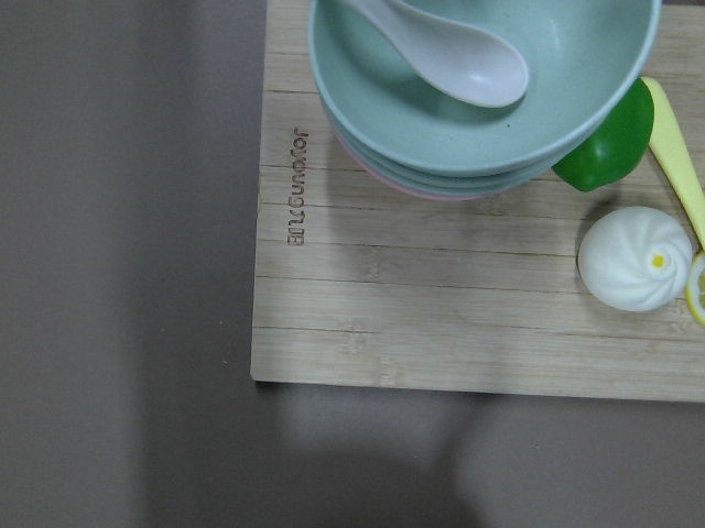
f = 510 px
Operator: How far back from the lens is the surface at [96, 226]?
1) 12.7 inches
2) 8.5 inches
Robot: 1
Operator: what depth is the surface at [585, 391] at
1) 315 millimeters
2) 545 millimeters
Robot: 1
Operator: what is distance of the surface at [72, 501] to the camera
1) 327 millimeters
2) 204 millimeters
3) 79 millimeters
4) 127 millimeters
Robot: 1
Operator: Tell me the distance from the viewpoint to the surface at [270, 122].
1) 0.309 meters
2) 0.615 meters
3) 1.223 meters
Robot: 1
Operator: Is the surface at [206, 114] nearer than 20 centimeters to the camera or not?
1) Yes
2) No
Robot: 2
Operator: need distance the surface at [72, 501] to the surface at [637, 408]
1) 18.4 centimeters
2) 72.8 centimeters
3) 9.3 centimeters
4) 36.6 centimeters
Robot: 4
